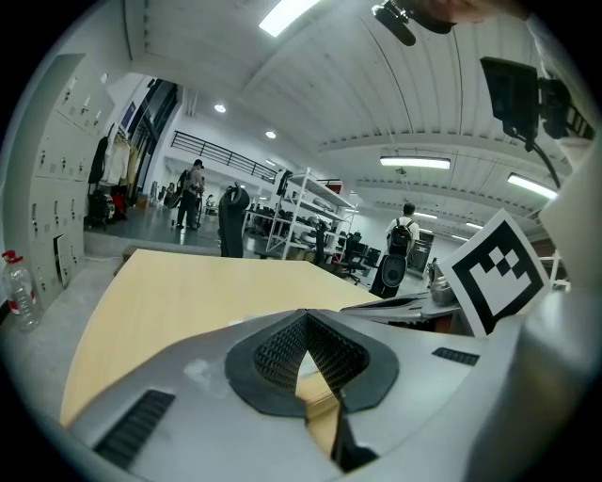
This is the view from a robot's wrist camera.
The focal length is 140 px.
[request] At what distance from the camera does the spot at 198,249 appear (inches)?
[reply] 70.6
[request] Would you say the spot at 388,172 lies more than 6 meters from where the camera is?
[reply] No
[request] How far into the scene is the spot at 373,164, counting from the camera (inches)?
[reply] 111.2
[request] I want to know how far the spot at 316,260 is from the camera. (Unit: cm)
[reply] 208.3
